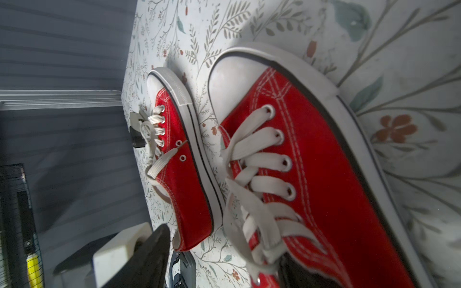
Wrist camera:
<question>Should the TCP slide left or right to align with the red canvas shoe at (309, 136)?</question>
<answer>Relative to the gripper, the red canvas shoe at (309, 136) is on the right.</answer>
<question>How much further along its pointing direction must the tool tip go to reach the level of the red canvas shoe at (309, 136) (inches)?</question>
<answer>The red canvas shoe at (309, 136) lies ahead of the gripper tips, along the gripper axis, by 0.7in.</answer>
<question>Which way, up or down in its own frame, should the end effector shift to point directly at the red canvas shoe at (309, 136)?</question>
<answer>In the gripper's own frame, pointing straight at the red canvas shoe at (309, 136) requires the gripper to move up.</answer>
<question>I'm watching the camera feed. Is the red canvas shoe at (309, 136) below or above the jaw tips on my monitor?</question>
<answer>The red canvas shoe at (309, 136) appears above the jaw tips in the 2D image.</answer>
